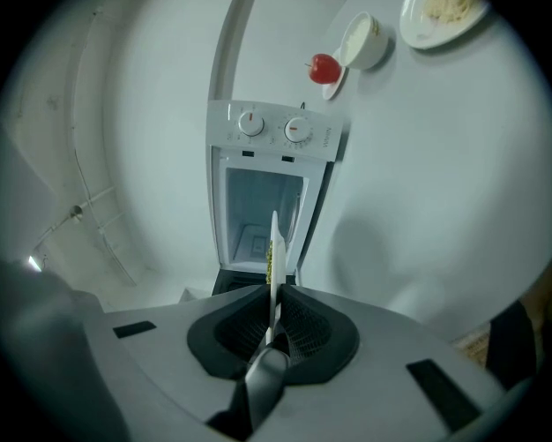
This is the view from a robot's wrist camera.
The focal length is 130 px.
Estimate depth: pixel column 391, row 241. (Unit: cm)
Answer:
11.5 centimetres
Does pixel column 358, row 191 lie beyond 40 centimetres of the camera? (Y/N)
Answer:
N
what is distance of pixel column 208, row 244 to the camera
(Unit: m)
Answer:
1.654 metres
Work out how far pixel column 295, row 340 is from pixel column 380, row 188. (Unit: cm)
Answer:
18.0 centimetres
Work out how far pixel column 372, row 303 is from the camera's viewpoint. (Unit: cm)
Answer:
12.3 centimetres
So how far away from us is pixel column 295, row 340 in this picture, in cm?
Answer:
8.0 centimetres
